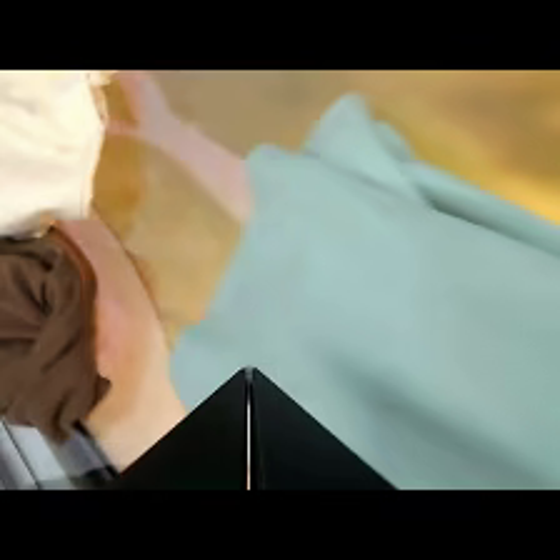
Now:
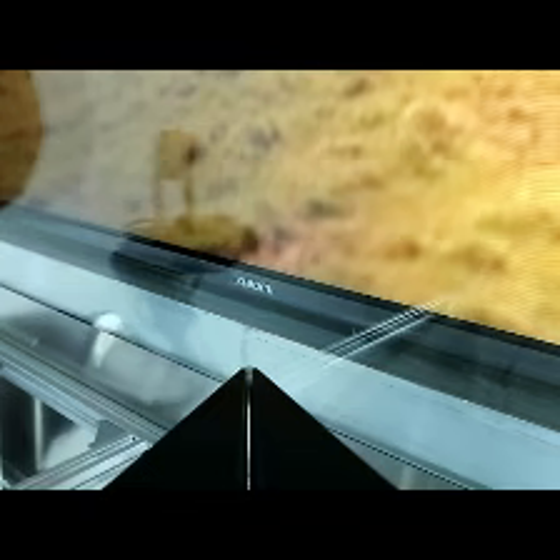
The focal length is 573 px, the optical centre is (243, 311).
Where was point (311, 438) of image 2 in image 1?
on the gripper
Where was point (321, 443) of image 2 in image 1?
on the gripper
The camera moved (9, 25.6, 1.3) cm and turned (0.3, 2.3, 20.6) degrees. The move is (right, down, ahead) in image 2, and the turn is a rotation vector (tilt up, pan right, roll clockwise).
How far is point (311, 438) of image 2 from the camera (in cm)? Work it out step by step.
In image 1: it moves with the camera, so can't triangulate
Estimated depth ≈ 16.5 cm
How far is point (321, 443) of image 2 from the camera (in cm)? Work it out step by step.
In image 1: it moves with the camera, so can't triangulate
Estimated depth ≈ 16.0 cm
